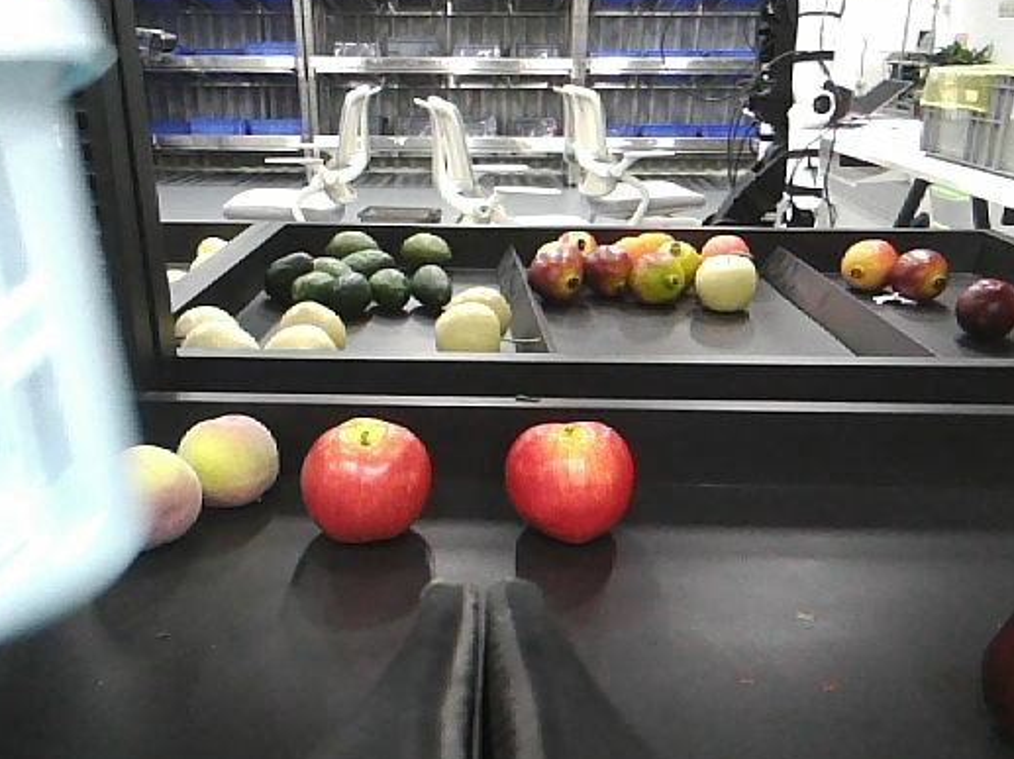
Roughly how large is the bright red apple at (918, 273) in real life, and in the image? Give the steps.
Physical span ≈ 7.0 cm
Edge pixels: (897, 262), (944, 286)
Span in pixels = √((944 − 897)² + (286 − 262)²) = 53 px
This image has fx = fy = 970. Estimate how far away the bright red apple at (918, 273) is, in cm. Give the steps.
Depth = focal length × physical span ÷ span in pixels = 970 × 7.0 ÷ 53 = 128.1 cm
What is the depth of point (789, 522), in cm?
77.1
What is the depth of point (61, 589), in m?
0.29
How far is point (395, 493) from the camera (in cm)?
70.4
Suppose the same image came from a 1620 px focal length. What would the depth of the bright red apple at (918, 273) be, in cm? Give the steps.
Depth = focal length × physical span ÷ span in pixels = 1620 × 7.0 ÷ 53 = 214.0 cm
